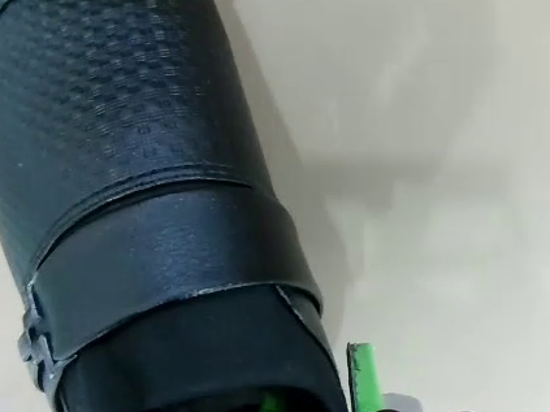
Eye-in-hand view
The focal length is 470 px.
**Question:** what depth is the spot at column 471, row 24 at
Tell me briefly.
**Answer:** Roughly 15.2 cm.

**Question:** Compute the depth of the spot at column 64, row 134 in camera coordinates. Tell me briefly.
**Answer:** Depth: 10.1 cm.

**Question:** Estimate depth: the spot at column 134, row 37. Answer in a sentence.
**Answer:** I'd say 10.7 cm.

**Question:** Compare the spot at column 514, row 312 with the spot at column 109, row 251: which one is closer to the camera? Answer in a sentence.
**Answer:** The spot at column 109, row 251 is closest.

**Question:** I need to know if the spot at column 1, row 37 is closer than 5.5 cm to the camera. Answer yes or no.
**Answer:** no

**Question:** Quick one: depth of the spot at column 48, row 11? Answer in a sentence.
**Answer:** The camera is 10.6 cm from the spot at column 48, row 11.

